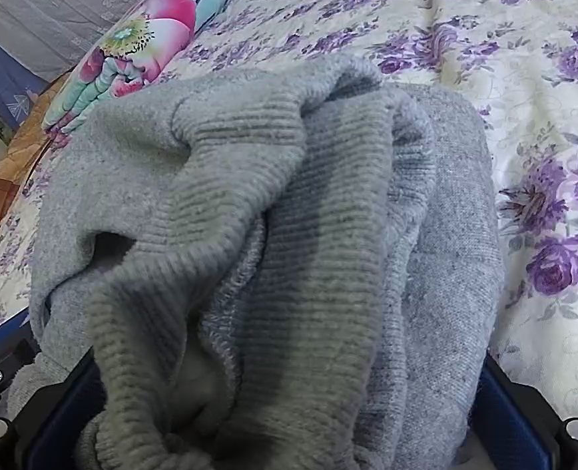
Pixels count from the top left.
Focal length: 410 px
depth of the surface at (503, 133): 14 centimetres
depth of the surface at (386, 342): 8 centimetres
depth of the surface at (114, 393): 6 centimetres
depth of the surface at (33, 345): 15 centimetres
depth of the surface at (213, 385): 8 centimetres
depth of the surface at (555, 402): 8 centimetres
